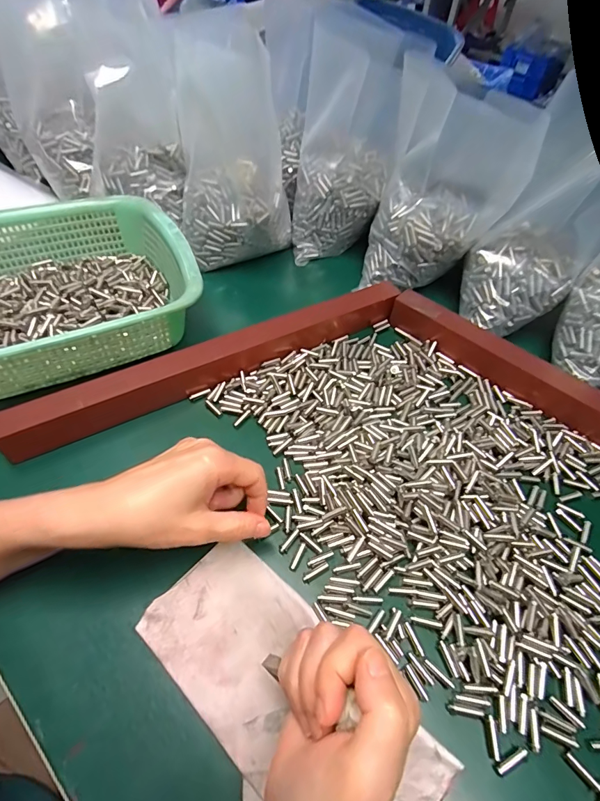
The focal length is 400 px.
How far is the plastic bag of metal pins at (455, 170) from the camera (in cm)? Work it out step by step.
Edge pixels: (411, 51), (365, 287)
Real size: about 26.0 cm
Size in the image = sqrt((411 - 365)^2 + (287 - 51)^2) = 240 px
Depth = focal length * real size / size in the image = 400 * 26.0 / 240 = 43.3 cm
